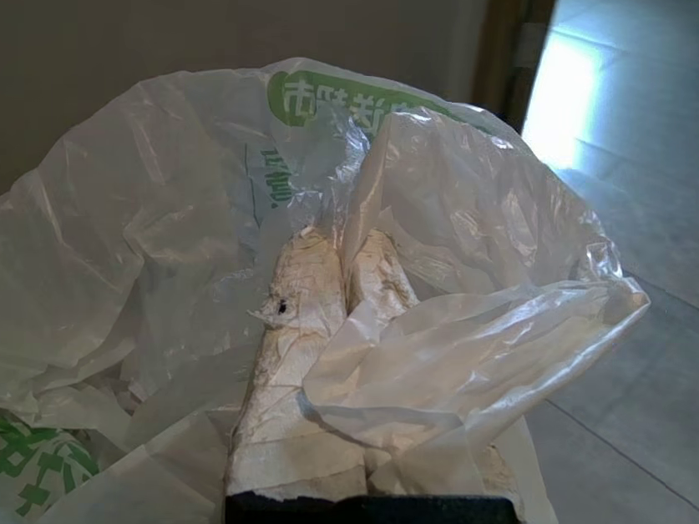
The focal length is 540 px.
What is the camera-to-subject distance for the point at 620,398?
0.921m

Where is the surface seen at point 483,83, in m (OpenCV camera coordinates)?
(0.331, -0.450, 1.411)

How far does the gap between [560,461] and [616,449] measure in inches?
3.65

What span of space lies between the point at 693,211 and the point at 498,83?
536mm

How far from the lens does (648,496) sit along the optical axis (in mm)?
802

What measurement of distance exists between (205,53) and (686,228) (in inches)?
42.14

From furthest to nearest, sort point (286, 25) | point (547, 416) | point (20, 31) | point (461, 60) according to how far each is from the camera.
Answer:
point (461, 60) → point (286, 25) → point (547, 416) → point (20, 31)

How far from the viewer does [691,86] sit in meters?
1.559

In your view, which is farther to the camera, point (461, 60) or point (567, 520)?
point (461, 60)

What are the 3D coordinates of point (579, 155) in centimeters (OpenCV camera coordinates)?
(57.2, -26.7, 143.2)

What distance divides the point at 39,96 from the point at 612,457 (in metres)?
1.037

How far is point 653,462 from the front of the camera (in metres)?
0.841

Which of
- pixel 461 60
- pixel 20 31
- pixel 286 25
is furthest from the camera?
pixel 461 60

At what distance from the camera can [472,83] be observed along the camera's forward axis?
4.579ft

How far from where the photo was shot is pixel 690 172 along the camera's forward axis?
1409mm

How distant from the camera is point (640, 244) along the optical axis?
120.3cm

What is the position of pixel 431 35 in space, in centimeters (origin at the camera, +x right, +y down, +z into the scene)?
(18.1, -51.9, 127.2)

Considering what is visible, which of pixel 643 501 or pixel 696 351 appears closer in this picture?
pixel 643 501

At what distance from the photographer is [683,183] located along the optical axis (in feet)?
4.490

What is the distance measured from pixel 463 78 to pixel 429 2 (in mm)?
225

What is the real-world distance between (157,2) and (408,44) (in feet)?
1.919

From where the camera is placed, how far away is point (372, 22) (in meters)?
1.149

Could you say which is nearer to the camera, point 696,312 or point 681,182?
point 696,312
